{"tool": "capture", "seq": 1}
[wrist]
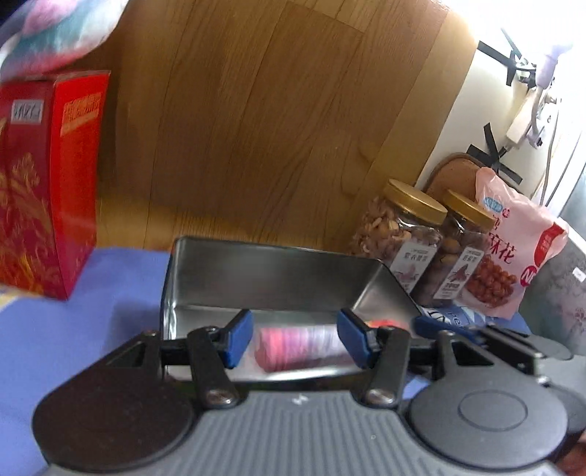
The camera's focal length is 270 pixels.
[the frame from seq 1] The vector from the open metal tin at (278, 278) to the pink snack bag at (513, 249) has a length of 38.5 cm.
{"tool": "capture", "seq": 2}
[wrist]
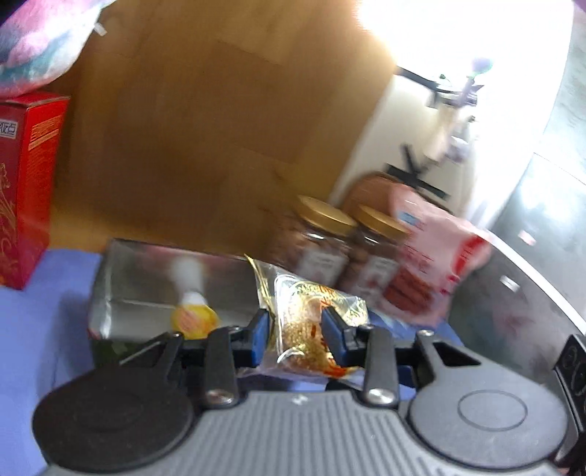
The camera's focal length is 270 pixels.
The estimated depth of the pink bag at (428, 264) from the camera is 44.2 cm.
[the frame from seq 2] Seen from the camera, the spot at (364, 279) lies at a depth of 41.1 cm.
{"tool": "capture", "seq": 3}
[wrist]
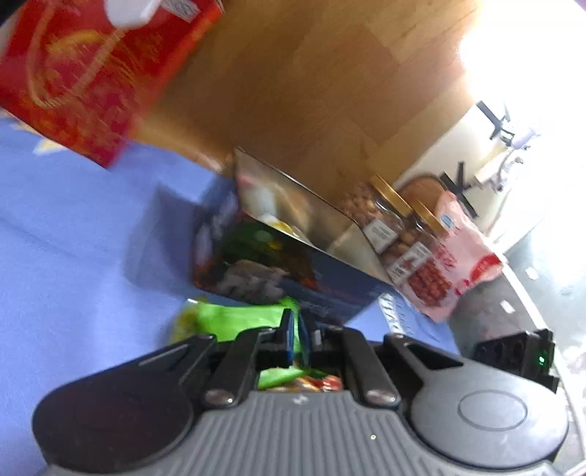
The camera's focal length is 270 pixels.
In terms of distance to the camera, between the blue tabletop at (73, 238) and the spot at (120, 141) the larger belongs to the spot at (120, 141).
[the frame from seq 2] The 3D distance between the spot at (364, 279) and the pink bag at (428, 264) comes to 13.1 cm.
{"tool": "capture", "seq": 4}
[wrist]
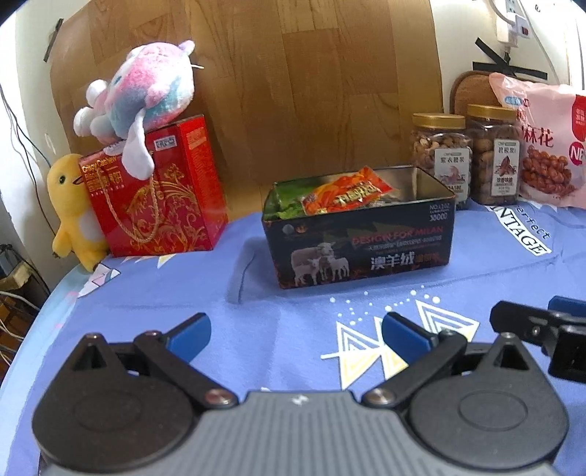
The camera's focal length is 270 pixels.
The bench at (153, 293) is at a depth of 31.4 cm.
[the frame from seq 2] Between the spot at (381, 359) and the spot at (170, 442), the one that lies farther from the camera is the spot at (381, 359).
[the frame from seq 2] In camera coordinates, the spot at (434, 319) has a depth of 49.7 cm.
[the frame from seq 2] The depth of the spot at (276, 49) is 25.8 cm.
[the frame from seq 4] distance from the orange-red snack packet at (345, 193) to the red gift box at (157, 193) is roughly 25.8 cm
